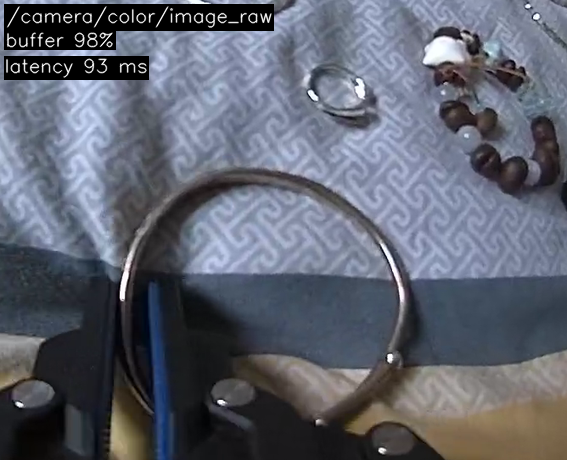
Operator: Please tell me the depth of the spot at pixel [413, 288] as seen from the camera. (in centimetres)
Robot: 12.6 centimetres.
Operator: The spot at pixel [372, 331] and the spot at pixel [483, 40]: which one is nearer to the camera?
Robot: The spot at pixel [372, 331].
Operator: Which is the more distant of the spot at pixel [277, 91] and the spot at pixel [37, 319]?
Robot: The spot at pixel [277, 91].
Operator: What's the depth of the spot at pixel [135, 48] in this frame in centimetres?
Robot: 13.1 centimetres.
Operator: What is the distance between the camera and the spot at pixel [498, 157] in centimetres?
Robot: 14.7 centimetres.
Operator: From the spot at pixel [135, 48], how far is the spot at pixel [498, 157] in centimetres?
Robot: 11.0 centimetres.
